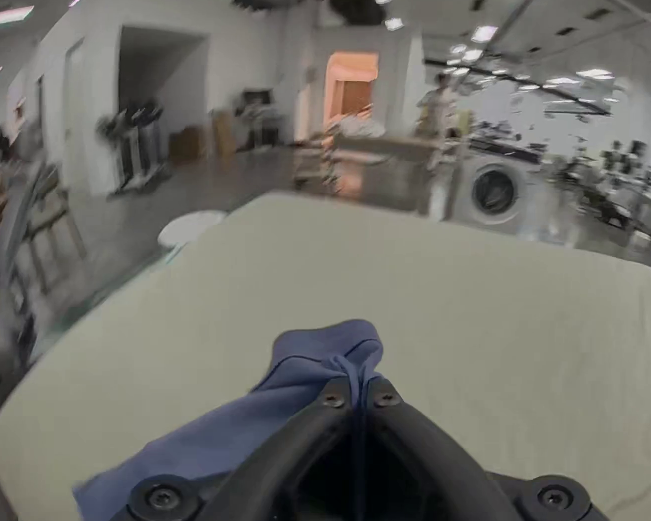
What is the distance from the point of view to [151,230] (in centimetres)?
217.1

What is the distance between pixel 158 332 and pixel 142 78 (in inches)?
268.98

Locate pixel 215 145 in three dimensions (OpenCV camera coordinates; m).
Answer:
(-2.199, -2.210, 5.002)

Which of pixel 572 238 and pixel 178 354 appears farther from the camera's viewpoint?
pixel 572 238

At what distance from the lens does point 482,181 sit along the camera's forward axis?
1.86m

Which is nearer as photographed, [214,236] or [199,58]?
[214,236]

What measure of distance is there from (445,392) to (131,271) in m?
1.96

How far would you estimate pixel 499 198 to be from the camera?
1888mm

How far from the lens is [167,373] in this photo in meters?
0.37

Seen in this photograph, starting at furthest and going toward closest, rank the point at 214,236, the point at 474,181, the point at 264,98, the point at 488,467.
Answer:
the point at 264,98
the point at 474,181
the point at 214,236
the point at 488,467

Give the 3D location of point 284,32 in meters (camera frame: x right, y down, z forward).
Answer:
(-1.106, -5.268, 5.154)

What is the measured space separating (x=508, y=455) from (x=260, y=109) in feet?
20.78

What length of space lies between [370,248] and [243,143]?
586.0 centimetres

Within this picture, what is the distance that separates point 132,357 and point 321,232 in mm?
583

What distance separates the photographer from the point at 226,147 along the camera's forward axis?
508.3cm

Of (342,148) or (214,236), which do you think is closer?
(214,236)

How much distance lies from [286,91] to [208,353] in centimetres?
681.5

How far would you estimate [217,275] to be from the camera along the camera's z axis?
0.60 m

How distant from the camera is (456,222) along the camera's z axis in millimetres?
2004

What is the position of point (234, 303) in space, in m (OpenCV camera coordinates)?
(-0.177, 0.082, 0.527)

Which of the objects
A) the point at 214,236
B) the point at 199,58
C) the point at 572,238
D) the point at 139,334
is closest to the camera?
the point at 139,334

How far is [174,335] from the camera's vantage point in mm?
441

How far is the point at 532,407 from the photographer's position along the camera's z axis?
0.32 meters
